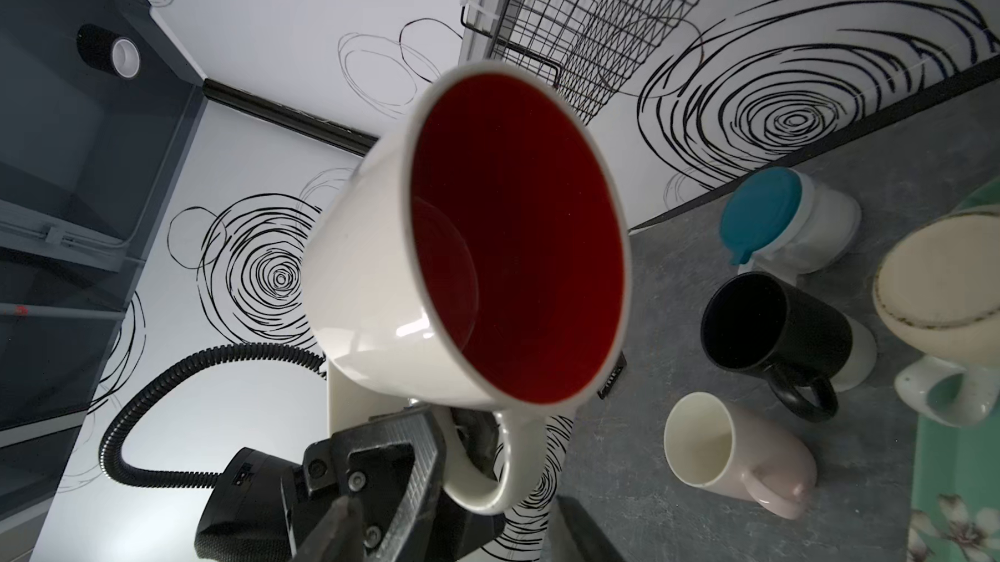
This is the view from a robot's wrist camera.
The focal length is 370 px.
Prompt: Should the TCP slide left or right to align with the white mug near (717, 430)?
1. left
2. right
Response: 2. right

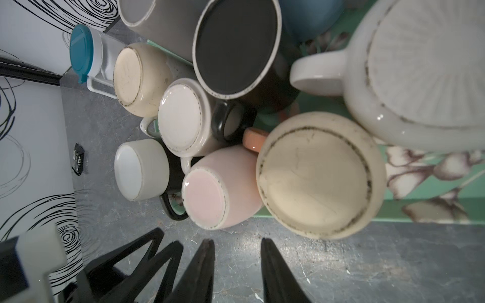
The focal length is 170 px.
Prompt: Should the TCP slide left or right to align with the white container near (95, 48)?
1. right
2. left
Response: 2. left

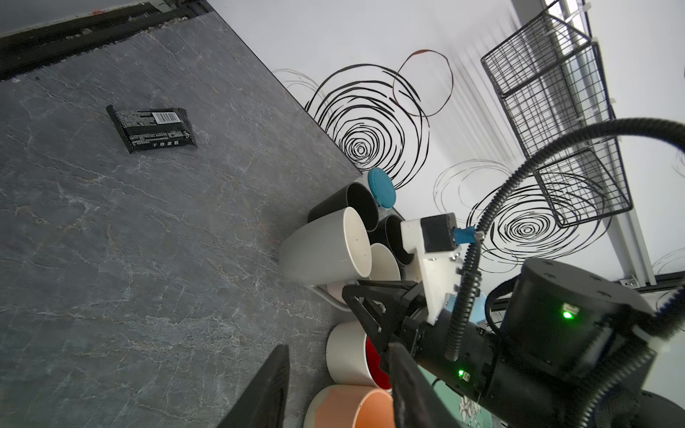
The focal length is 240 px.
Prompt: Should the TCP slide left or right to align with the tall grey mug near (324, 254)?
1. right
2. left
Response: 2. left

